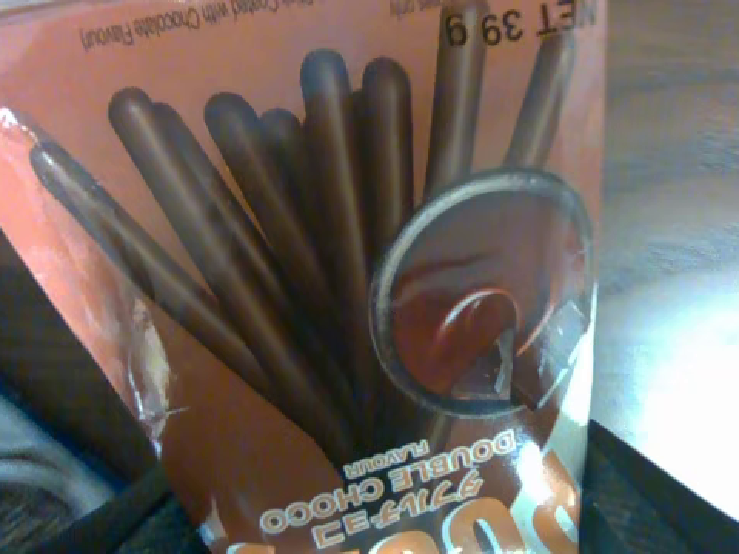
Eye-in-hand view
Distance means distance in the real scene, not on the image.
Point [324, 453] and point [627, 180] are 0.077 m apart.
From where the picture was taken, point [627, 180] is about 0.097 m away.
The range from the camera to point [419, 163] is 0.064 m.
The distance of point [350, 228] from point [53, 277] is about 0.039 m.
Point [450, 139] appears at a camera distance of 0.064 m.
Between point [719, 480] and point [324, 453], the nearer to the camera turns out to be point [324, 453].
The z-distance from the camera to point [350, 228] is 0.065 m.
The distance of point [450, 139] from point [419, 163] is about 0.005 m.
